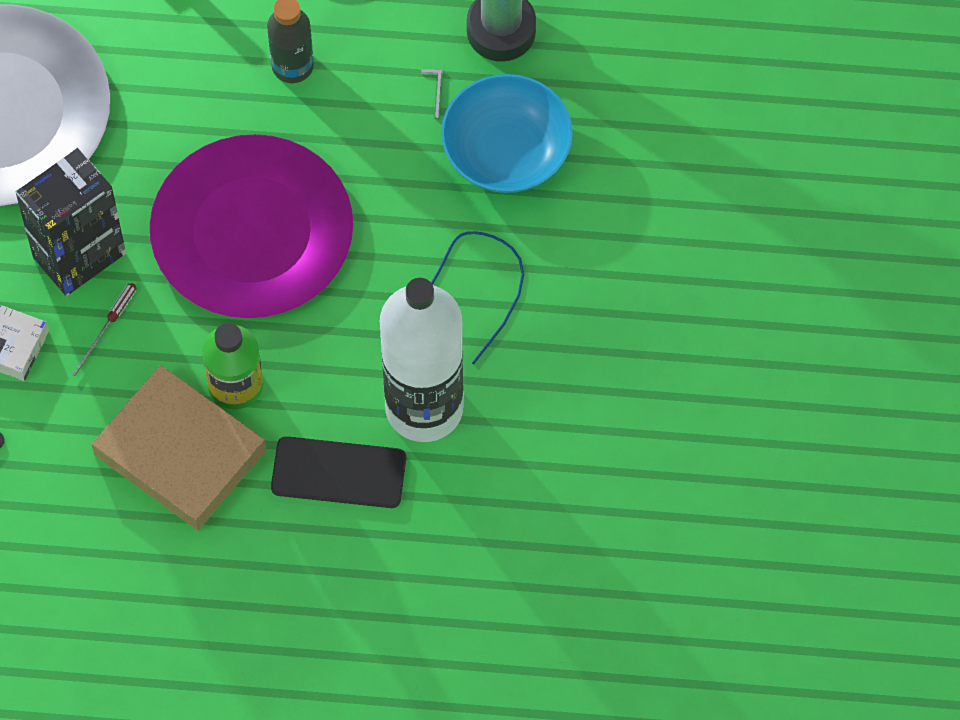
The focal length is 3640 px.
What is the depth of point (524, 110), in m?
4.235
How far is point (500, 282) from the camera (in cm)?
415.7
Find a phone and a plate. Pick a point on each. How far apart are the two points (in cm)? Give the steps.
Phone: at (338, 472), depth ~ 405.5 cm
Plate: at (251, 226), depth ~ 418.1 cm
Difference in the image plane ~ 29.7 cm
Depth difference = 418.1 - 405.5 = 12.6 cm
Straight-line distance = sqrt(difference in the image plane**2 + depth difference**2) = sqrt(29.7**2 + 12.6**2) = 32.3 cm
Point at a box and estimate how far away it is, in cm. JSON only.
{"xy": [71, 221], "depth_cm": 401.0}
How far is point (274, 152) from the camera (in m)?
4.210
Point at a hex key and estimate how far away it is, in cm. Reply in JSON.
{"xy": [438, 89], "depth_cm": 425.0}
